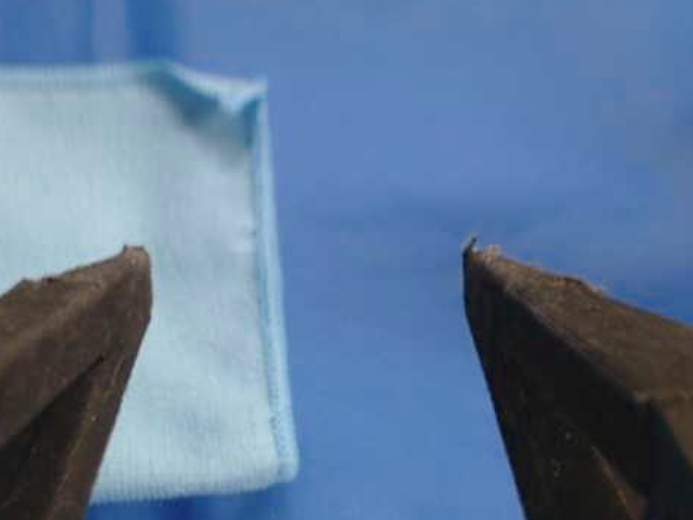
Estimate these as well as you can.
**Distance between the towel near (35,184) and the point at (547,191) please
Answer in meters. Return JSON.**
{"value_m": 0.178}

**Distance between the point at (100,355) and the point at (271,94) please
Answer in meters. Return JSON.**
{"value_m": 0.212}

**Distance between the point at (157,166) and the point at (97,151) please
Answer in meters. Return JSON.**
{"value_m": 0.019}

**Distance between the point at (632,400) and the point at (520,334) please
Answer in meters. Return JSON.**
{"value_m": 0.037}

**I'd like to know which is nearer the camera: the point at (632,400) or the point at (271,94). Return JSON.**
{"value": "point at (632,400)"}

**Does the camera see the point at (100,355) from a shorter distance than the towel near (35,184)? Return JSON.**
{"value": true}

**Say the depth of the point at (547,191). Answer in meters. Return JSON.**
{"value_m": 0.345}

